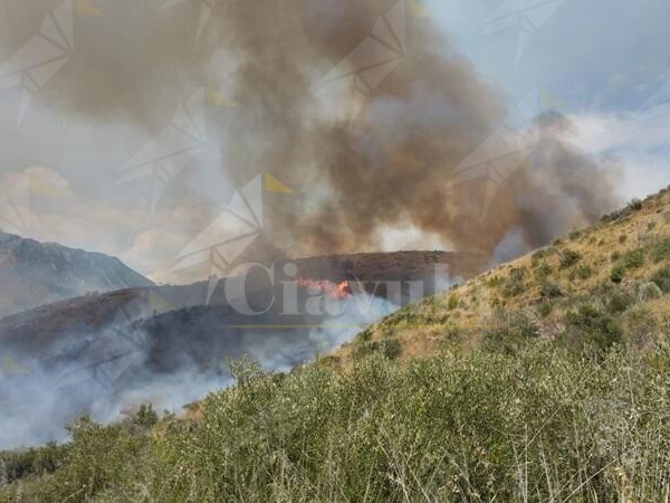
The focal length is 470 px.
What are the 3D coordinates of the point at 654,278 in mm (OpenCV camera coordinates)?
(16244, 1400, 23436)

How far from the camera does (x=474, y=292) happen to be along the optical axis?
38.1 meters

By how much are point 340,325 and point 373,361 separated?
65.5m

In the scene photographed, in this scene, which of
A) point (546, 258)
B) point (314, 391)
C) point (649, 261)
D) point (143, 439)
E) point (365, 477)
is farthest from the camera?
point (546, 258)

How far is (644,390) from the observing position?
6.03 meters

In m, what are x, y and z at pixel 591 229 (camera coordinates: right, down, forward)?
(21.37, -1.80, 38.59)

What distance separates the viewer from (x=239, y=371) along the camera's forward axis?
9829 millimetres

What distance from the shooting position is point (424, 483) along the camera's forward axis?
593 cm

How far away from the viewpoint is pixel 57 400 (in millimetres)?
76252

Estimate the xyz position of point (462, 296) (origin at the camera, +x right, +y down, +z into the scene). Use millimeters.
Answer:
(10553, 3745, 38361)

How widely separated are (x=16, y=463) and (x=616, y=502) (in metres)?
38.8

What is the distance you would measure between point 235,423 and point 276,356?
2800 inches

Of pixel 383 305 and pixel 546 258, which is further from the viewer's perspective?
pixel 383 305

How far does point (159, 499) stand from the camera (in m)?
6.33

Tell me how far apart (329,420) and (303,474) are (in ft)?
5.69

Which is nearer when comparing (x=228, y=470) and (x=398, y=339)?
(x=228, y=470)

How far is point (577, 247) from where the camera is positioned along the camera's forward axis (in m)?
35.7

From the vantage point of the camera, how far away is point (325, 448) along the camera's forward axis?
6858 mm

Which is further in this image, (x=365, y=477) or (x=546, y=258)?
(x=546, y=258)

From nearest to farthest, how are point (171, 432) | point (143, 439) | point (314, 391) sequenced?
point (314, 391) < point (171, 432) < point (143, 439)

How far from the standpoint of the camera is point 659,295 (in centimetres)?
2078

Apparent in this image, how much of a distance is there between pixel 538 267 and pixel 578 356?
2624 centimetres

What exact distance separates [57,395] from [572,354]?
3418 inches
